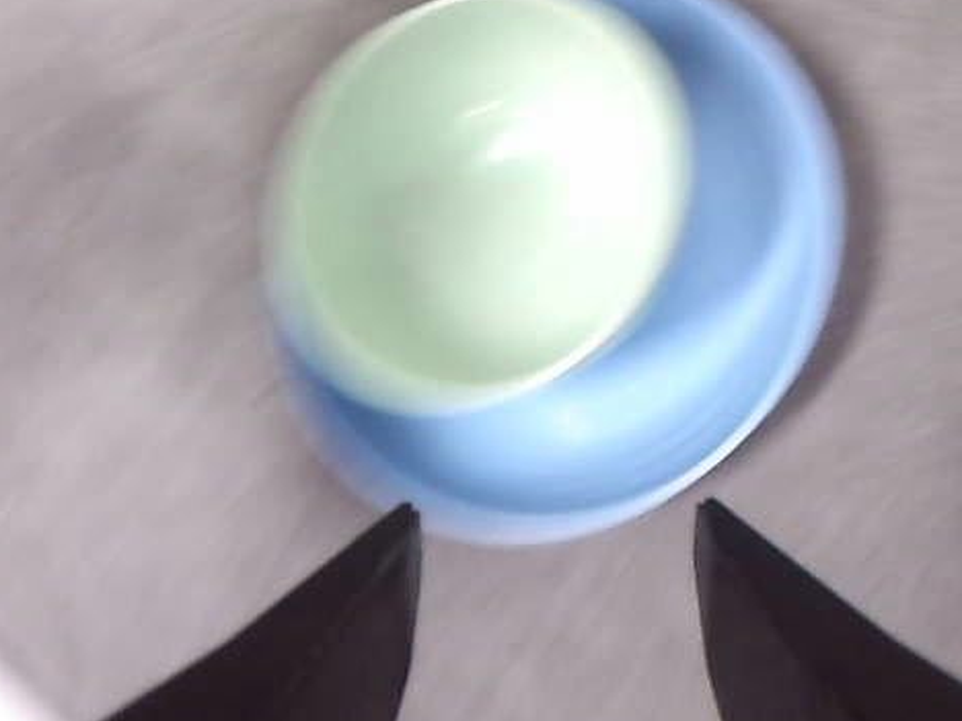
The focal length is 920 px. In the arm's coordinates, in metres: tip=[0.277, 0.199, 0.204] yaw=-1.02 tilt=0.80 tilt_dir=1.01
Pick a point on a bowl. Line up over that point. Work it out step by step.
Bowl: at (479, 192)
Spot straight below the gripper: (796, 588)
Gap right in the picture ≈ -0.102 m
Gap up in the picture ≈ 0.141 m
Picture right, in the arm's axes = (cos(yaw), sin(yaw)) = (cos(-1.02), sin(-1.02)) = (0.523, -0.852)
Picture up, in the arm's axes = (-sin(yaw), cos(yaw)) = (0.852, 0.523)
Move = gap right × picture right + gap up × picture up = -0.102 × (0.523, -0.852) + 0.141 × (0.852, 0.523) = (0.067, 0.161) m
New position = tip + move = (0.277, 0.199) + (0.067, 0.161) = (0.344, 0.360) m
Distance to move = √(0.067² + 0.161²) = 0.174 m
Lined up before the move (within 0.02 m)? 0.174 ≥ 0.02, so no
